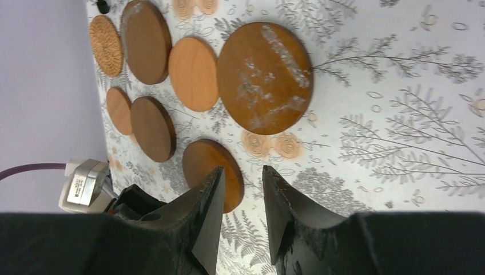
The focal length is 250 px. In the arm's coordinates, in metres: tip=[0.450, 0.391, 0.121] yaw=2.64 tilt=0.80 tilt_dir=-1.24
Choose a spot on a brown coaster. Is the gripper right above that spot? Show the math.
Brown coaster: at (265, 74)
Spot straight below the gripper: (317, 124)
Gap right in the image ≈ -0.051 m
Gap up in the image ≈ 0.043 m
Image right, in the arm's axes = (cos(yaw), sin(yaw)) = (cos(2.64), sin(2.64)) = (-0.877, 0.481)
Image up, in the arm's axes = (-sin(yaw), cos(yaw)) = (-0.481, -0.877)
Move = gap right × image right + gap up × image up = -0.051 × (-0.877, 0.481) + 0.043 × (-0.481, -0.877) = (0.024, -0.062) m
Target = tip + move = (0.450, 0.391) + (0.024, -0.062) = (0.474, 0.329) m
Distance to move = √(0.024² + (-0.062)²) = 0.066 m
Lined up (within 0.02 m)? 0.066 ≥ 0.02, so no
